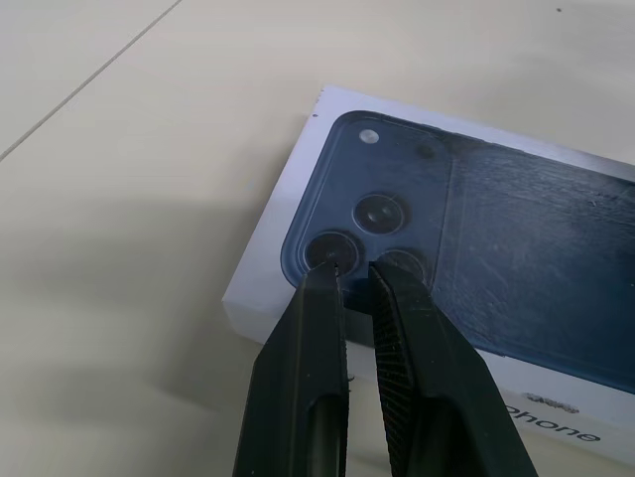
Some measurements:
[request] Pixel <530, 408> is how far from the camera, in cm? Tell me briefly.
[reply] Depth: 9.5 cm.
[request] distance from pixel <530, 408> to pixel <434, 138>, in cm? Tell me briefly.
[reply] Around 8.5 cm, point to point.
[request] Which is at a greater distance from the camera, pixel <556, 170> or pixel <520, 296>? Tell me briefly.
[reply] Farther: pixel <556, 170>
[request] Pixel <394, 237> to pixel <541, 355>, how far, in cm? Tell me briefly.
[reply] I get 4.7 cm.
